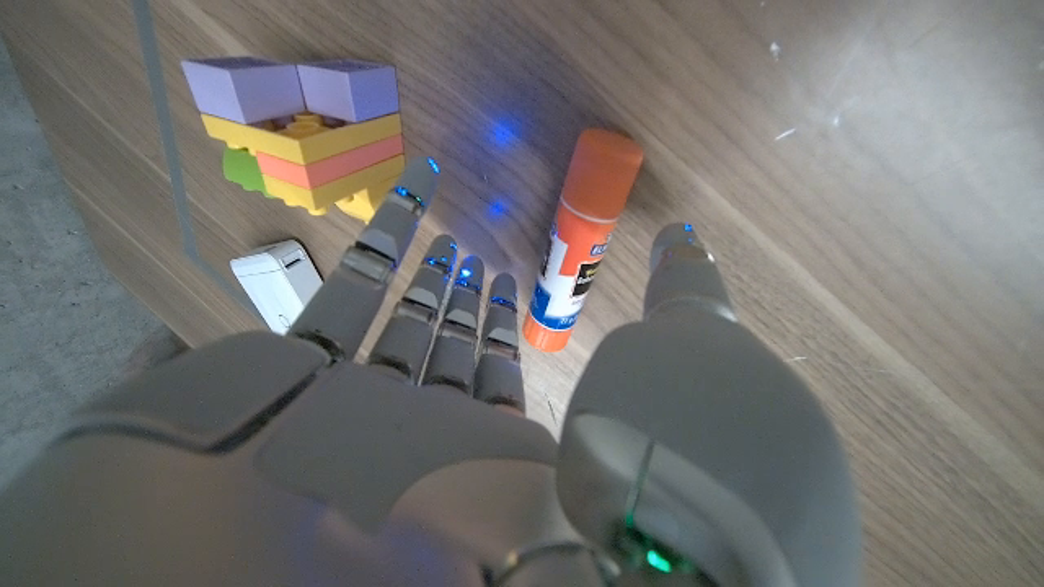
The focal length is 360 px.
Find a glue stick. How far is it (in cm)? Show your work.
Location: (571, 269)
Endpoints: (532, 346), (617, 132)
Apparent span = √((617 - 532)² + (346 - 132)²) = 230 px
Actual span ≈ 10.4 cm
Distance = focal length × actual span / apparent span = 360 × 10.4 / 230 = 16.3 cm
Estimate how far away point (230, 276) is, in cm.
38.0
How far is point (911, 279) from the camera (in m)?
0.133
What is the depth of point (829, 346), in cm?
15.7
